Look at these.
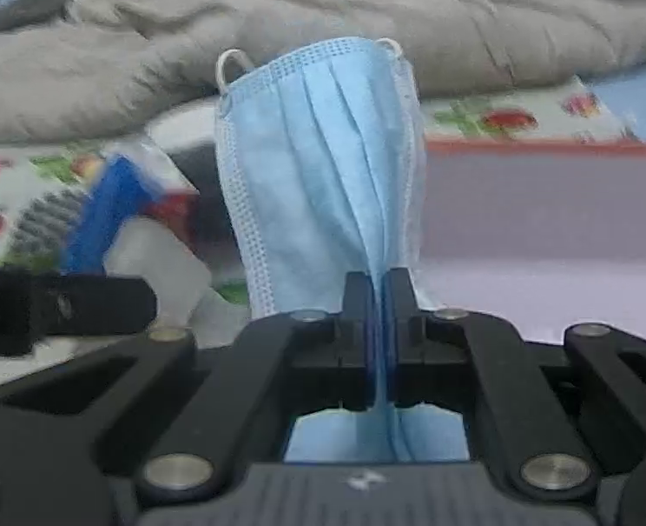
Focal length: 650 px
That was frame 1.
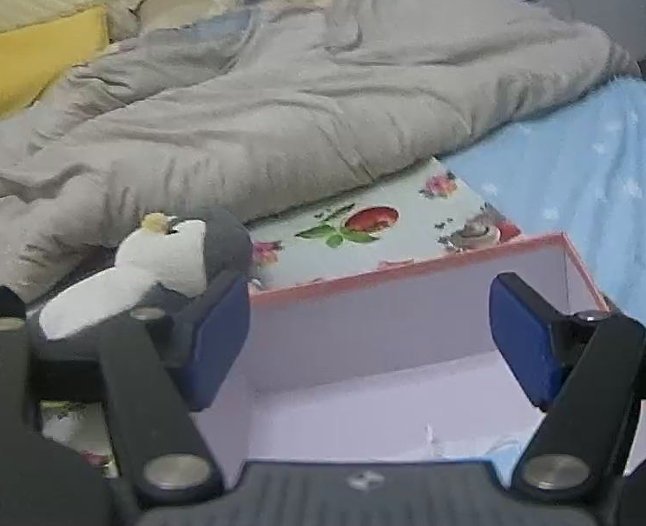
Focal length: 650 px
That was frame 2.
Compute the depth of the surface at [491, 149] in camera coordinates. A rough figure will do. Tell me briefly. Looks like 88 cm.
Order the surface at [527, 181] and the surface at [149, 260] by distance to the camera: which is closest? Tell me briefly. The surface at [149, 260] is closer to the camera.
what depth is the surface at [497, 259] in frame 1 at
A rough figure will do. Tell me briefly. Estimated at 54 cm.
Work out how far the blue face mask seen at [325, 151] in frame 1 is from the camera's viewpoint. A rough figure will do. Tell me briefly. About 20 cm.
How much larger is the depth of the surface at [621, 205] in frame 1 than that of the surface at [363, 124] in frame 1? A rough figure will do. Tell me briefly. Depth difference is 28 cm.
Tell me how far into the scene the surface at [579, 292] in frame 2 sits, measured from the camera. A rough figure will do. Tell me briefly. 49 cm from the camera.
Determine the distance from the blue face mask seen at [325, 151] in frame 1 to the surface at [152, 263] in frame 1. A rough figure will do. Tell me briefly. Roughly 7 cm in a straight line.
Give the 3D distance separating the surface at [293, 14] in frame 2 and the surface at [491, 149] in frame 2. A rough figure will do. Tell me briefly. Estimated: 59 cm.
